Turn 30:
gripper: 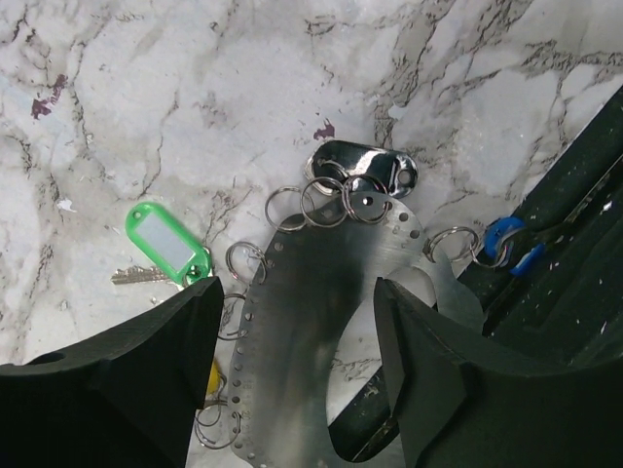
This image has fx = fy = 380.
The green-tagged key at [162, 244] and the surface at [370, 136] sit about 0.113 m from each other.
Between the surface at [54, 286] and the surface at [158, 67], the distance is 0.122 m.
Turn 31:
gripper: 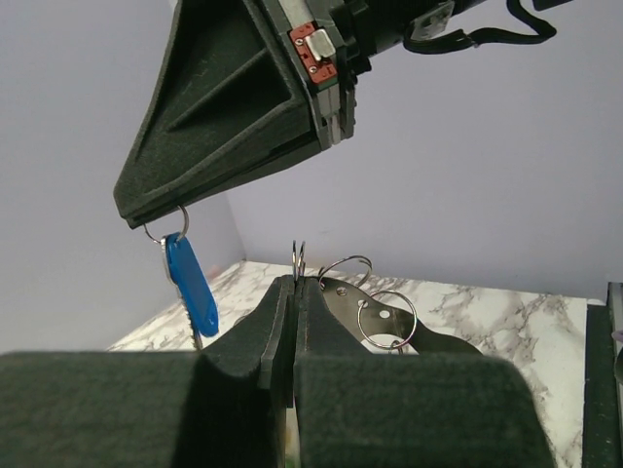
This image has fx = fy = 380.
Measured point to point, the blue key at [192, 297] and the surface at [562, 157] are 0.554 m apart.
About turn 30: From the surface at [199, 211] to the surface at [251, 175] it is 0.031 m.
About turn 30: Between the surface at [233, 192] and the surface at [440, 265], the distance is 0.106 m.
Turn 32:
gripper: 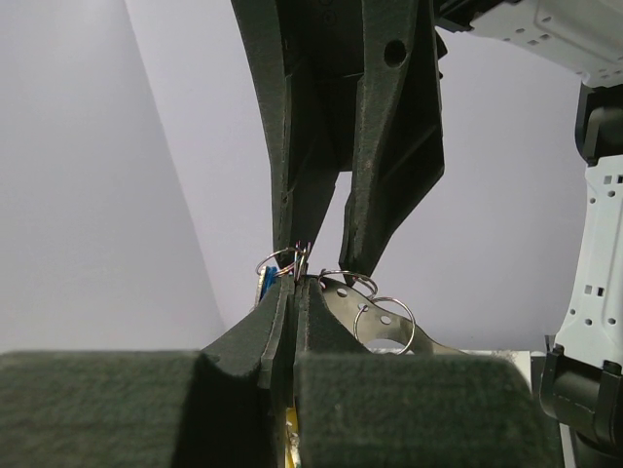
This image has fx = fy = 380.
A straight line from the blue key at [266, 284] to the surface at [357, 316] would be 0.037 m long.
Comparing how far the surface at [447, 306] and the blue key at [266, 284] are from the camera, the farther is the surface at [447, 306].
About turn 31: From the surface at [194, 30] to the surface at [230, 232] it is 0.816 m.
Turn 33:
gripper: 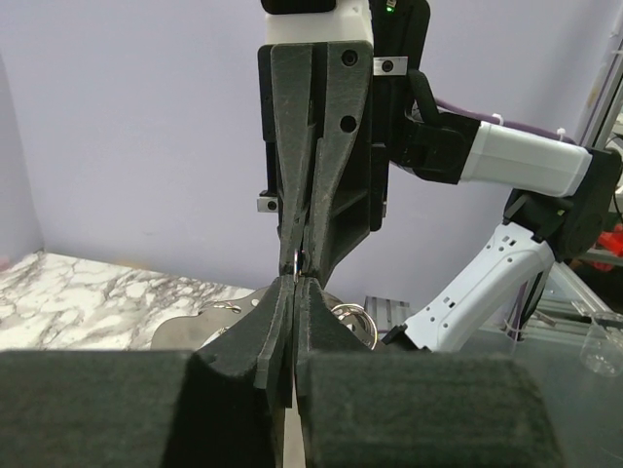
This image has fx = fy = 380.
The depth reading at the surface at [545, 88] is 0.609 m.
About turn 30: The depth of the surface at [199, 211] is 0.186 m.
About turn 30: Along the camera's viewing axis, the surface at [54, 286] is 0.195 m out.
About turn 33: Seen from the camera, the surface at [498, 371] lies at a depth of 0.034 m.
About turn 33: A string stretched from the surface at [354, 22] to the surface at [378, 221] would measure 0.104 m.
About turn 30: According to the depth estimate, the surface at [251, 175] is 0.182 m from the camera.
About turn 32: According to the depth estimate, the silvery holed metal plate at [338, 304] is 0.148 m from the camera.
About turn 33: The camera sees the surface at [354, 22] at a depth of 0.184 m.
